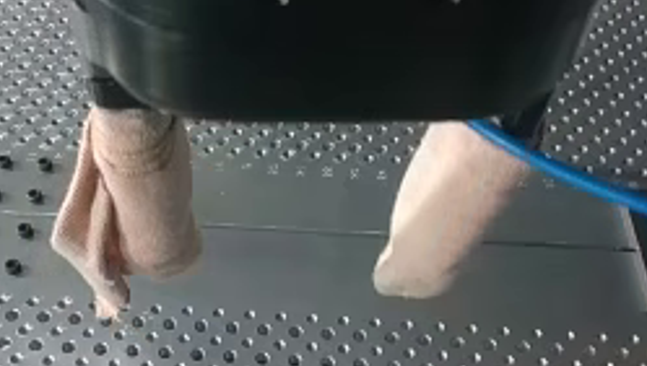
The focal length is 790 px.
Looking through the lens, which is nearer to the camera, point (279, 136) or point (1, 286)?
point (1, 286)

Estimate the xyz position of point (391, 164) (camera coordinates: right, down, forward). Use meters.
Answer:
(0.050, -0.013, 0.590)

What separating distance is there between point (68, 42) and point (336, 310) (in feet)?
1.089

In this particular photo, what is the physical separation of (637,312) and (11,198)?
0.426 metres

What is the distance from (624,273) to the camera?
543mm

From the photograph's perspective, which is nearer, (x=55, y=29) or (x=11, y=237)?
(x=11, y=237)

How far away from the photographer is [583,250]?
55.3 centimetres

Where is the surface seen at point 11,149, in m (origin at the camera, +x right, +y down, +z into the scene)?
(-0.232, -0.025, 0.572)

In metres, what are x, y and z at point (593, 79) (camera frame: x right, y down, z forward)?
(0.217, -0.084, 0.664)

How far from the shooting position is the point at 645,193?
0.584 m

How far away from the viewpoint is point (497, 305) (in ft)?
1.705

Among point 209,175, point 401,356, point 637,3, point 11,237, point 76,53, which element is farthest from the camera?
point 637,3

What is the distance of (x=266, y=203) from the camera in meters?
0.558

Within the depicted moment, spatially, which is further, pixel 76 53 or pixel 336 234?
pixel 76 53

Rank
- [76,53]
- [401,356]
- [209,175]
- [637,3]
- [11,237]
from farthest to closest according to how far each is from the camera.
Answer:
[637,3] > [76,53] > [209,175] > [11,237] > [401,356]

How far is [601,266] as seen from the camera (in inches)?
21.47

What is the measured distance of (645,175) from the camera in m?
0.601

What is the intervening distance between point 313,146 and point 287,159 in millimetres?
24

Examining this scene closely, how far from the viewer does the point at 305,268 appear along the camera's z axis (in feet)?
1.724

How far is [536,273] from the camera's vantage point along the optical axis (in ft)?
1.763

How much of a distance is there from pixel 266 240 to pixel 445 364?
14.3 centimetres

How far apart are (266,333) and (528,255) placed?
0.616 feet
